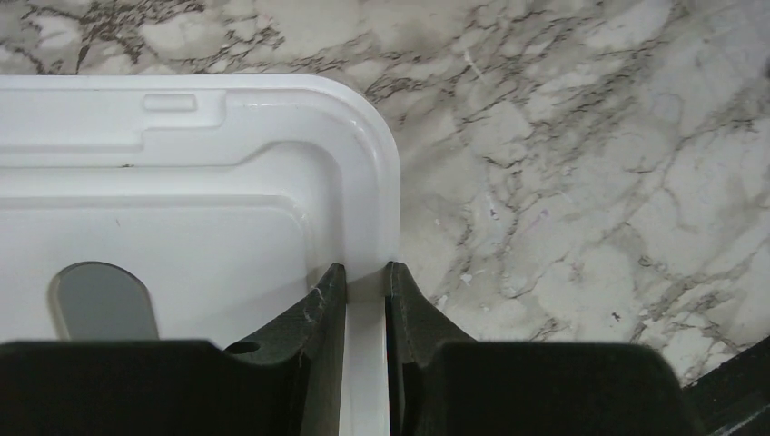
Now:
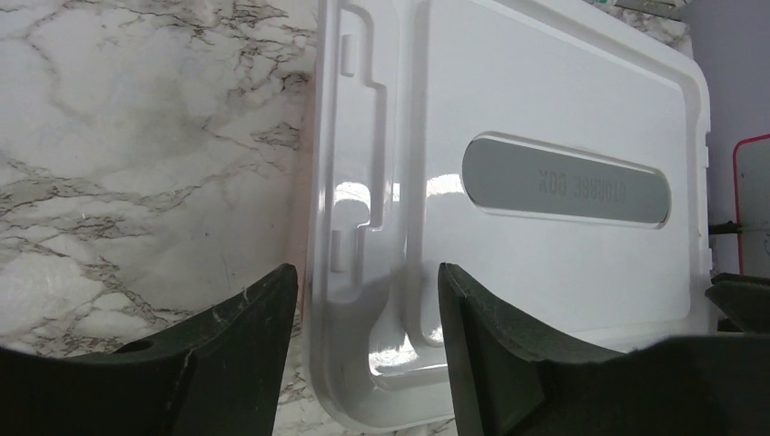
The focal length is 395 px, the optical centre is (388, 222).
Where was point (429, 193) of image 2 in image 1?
out of view
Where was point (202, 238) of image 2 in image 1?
out of view
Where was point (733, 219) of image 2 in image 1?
out of view
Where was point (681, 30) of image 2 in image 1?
out of view
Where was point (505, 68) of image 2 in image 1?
out of view
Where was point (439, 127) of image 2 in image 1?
out of view
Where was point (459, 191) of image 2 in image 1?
out of view
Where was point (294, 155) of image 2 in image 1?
out of view
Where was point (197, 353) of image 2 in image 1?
on the gripper
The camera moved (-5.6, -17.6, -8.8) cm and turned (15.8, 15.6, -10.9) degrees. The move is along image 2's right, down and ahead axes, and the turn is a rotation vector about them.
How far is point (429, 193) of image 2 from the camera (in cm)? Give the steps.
In image 1: out of view, so can't triangulate
Depth ~ 16.7 cm
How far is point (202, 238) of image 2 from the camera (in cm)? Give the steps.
In image 1: out of view, so can't triangulate
Depth ~ 26.2 cm
